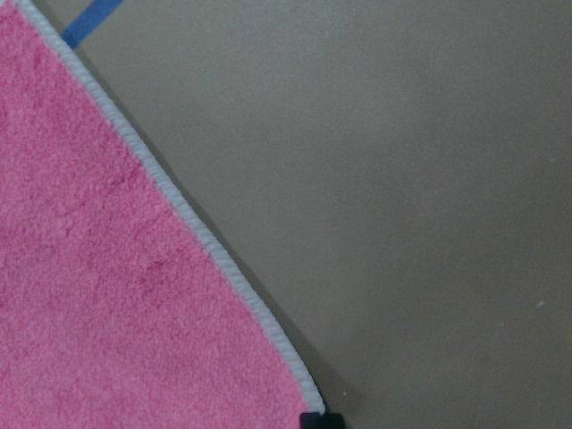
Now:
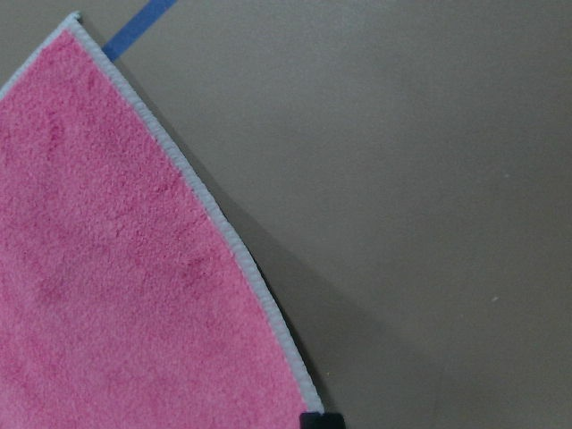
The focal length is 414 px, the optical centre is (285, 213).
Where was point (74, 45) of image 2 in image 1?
[18, 17]
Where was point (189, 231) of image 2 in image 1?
[149, 230]
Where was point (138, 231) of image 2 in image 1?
[91, 230]
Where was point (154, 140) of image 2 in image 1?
[109, 125]
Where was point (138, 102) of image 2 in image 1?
[91, 82]
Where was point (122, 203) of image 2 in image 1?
[73, 197]
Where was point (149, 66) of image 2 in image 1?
[104, 41]
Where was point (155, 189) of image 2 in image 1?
[110, 182]
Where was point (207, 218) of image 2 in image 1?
[173, 214]
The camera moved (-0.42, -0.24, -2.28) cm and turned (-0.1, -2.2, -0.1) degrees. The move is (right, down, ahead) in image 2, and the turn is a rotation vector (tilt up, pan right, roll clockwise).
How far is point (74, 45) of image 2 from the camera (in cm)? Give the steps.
Same point in image 1: (18, 17)
Lens distortion: small
With the camera's turn undone = (18, 17) rotated by (0.1, 2.2, 0.1) degrees = (40, 20)
Disparity in x = 40 - 74 = -34 px
Pixels from centre = 40 - 285 = -245 px
Depth = (focal length * move right - pixels from centre * move ahead) / disparity = (414 * (-0.42) - (-245) * (-2.28)) / (-34) = (-173.88 - 558.6) / (-34) = -732.48 / (-34) = 21.5 cm
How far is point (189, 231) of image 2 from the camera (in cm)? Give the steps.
Same point in image 1: (149, 230)
Lens distortion: small
With the camera's turn undone = (149, 230) rotated by (0.1, 2.2, 0.1) degrees = (166, 229)
Disparity in x = 166 - 189 = -23 px
Pixels from centre = 166 - 285 = -119 px
Depth = (focal length * move right - pixels from centre * move ahead) / disparity = (414 * (-0.42) - (-119) * (-2.28)) / (-23) = (-173.88 - 271.32) / (-23) = -445.2 / (-23) = 19.4 cm
